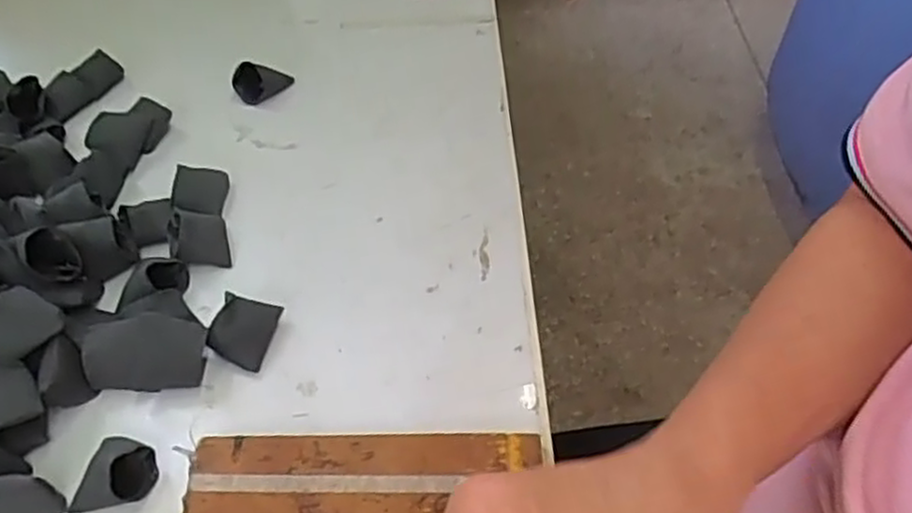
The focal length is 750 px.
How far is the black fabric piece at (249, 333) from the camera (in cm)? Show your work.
Edges: (268, 303), (240, 369)
Actual size ≈ 4.2 cm
Size in the image = √((268 − 240)² + (369 − 303)²) = 72 px
Depth = focal length × actual size ÷ size in the image = 750 × 4.2 ÷ 72 = 43.8 cm
